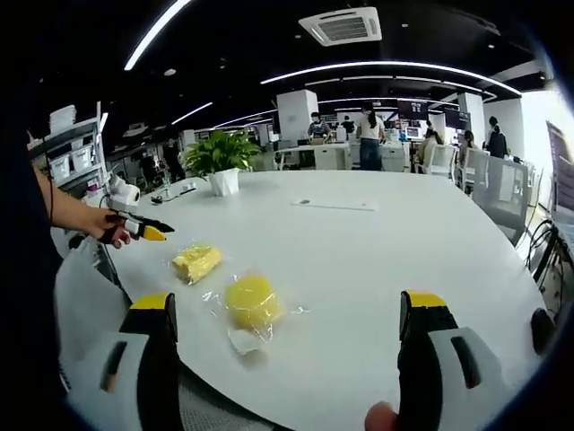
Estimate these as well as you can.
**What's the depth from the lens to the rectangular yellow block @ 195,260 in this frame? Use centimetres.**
34.2 centimetres

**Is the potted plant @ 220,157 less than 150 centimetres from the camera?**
yep

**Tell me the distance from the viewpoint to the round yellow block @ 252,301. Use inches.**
9.4 inches

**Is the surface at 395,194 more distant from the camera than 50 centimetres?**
yep

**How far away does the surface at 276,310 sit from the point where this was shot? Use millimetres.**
244 millimetres

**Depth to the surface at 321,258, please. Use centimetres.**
37.3 centimetres

